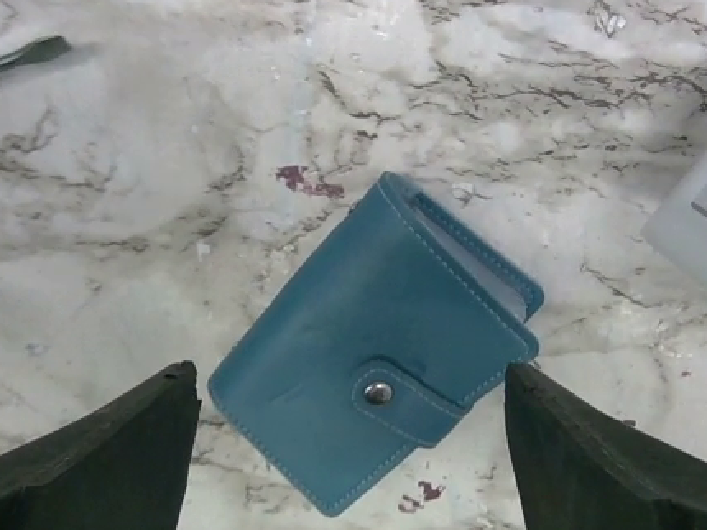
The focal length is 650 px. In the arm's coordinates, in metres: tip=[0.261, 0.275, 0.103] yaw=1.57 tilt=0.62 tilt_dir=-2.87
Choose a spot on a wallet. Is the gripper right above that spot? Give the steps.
Wallet: at (393, 328)
Going straight down, the gripper lands at: (397, 299)
Gap right in the picture ≈ -0.001 m
Gap up in the picture ≈ -0.010 m
Picture right, in the arm's axes = (cos(yaw), sin(yaw)) = (cos(1.57), sin(1.57)) = (0.001, 1.000)
Picture up, in the arm's axes = (-sin(yaw), cos(yaw)) = (-1.000, 0.001)
Move = gap right × picture right + gap up × picture up = -0.001 × (0.001, 1.000) + (-0.010) × (-1.000, 0.001) = (0.010, -0.001) m
Target = tip + move = (0.261, 0.275) + (0.010, -0.001) = (0.271, 0.274) m
Distance to move = √(0.010² + (-0.001)²) = 0.010 m
Lined up (within 0.02 m)? 0.010 < 0.02, so yes
